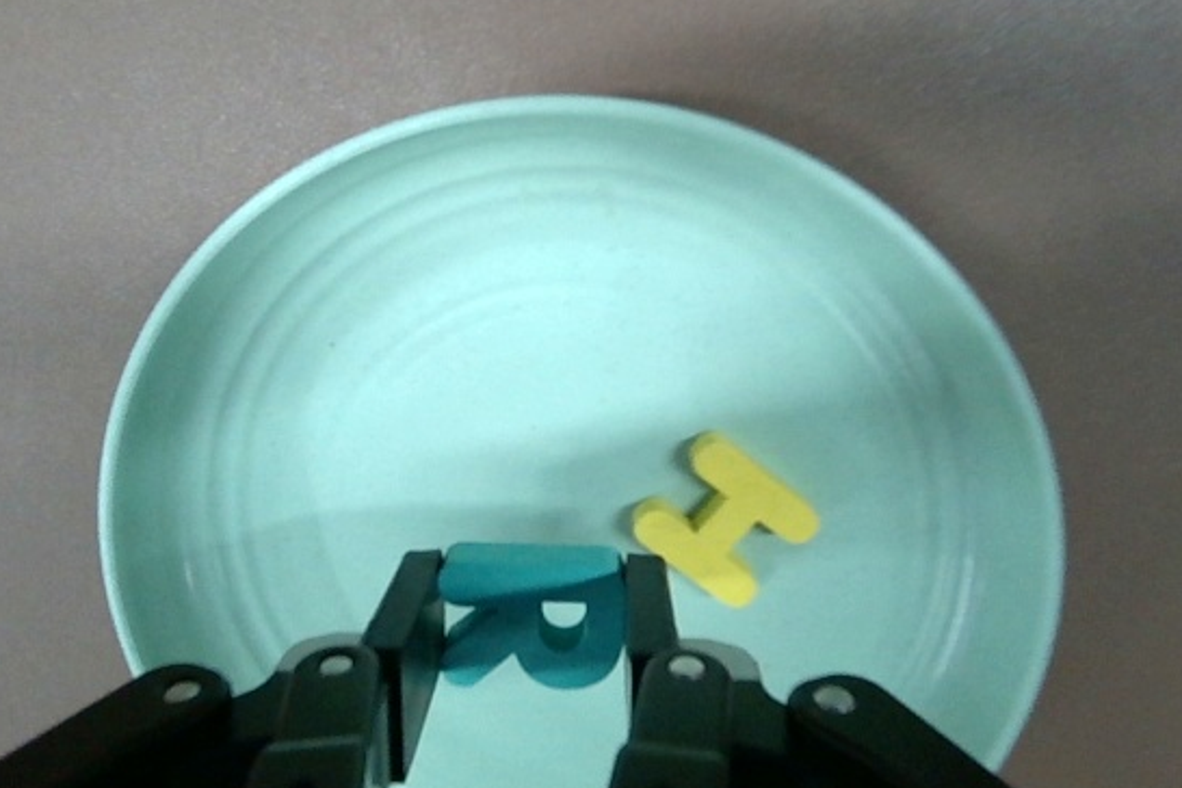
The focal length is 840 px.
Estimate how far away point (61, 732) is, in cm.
10.0
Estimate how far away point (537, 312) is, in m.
0.184
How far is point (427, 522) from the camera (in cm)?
19.8
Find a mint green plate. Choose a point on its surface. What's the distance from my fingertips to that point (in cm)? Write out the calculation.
Where the fingertips would meet: pixel (532, 627), depth ≈ 16.4 cm
Mint green plate: pixel (464, 332), depth ≈ 18.6 cm
Forward = object depth - fingertip depth = 18.6 - 16.4 = 2.2 cm
Right of the fingertips ≈ -1.6 cm
Down from the fingertips ≈ -5.7 cm
Distance = √(forward² + right² + down²) = √(2.2² + (-1.6)² + (-5.7)²) = 6.3 cm
